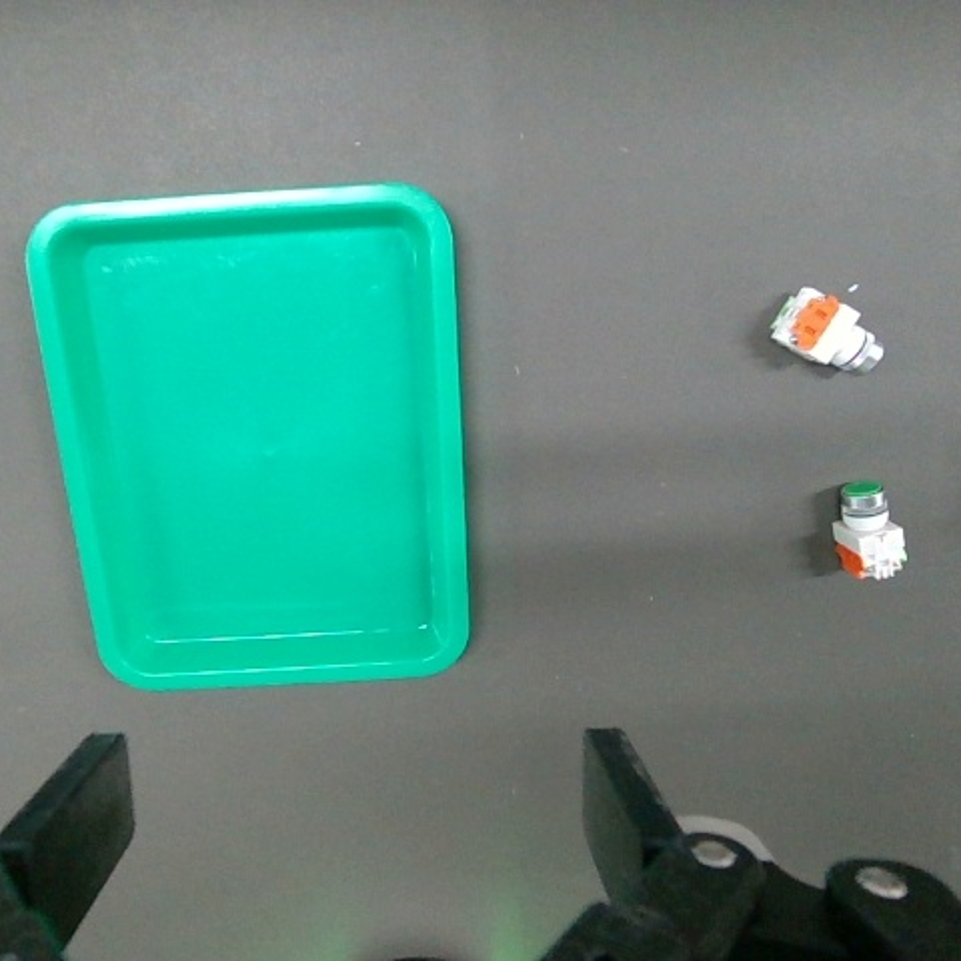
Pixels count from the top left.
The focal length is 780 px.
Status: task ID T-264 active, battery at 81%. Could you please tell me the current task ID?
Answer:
The task ID is T-264.
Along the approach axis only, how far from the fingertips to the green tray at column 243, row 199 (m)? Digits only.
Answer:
0.329
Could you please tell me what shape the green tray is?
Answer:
The green tray is a rectangle with rounded corners.
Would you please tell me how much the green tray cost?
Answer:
I'm sorry, but I can't tell the tray's price from a photo.
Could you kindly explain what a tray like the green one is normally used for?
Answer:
A tray like this is normally used for holding or carrying small items.
